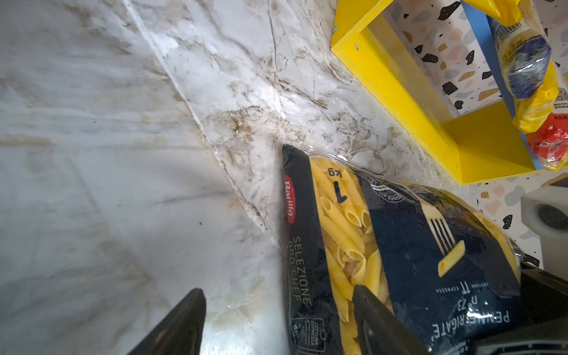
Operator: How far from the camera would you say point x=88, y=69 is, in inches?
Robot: I'd estimate 5.0 inches.
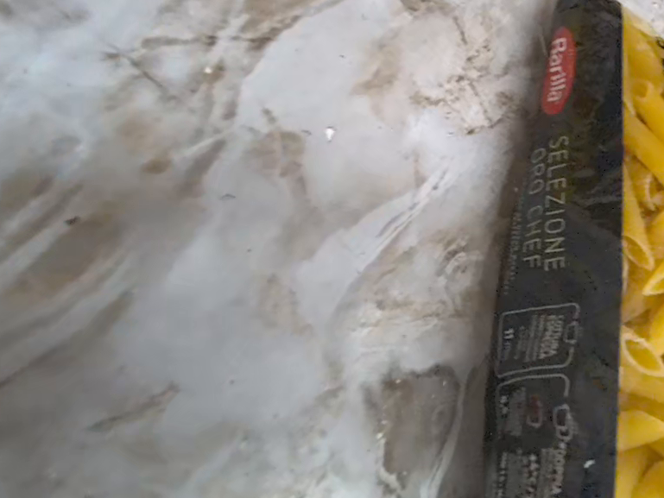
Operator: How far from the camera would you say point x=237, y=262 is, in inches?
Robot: I'd estimate 6.8 inches.
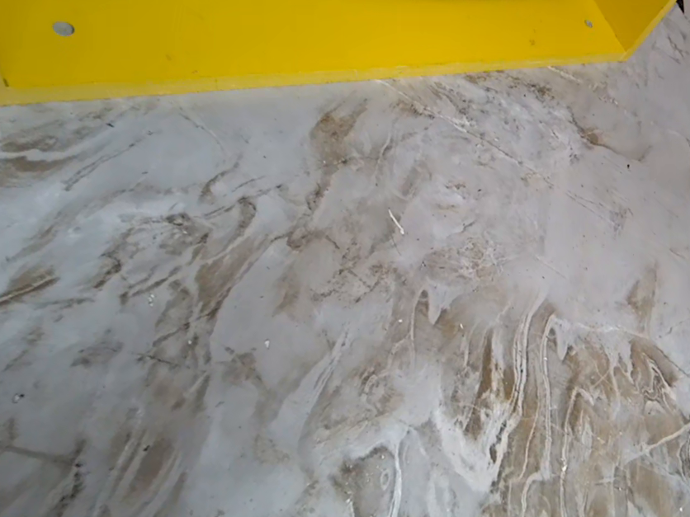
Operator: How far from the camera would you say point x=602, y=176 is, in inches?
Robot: I'd estimate 17.2 inches.
